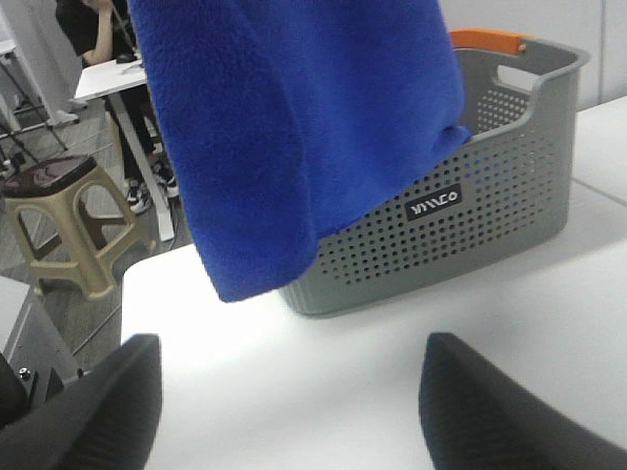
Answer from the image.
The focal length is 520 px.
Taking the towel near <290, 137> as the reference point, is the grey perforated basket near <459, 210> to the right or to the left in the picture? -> right
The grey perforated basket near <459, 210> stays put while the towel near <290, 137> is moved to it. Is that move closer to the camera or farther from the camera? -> farther
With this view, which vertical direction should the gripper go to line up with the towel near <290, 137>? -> up
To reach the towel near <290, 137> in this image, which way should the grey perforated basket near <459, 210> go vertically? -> up
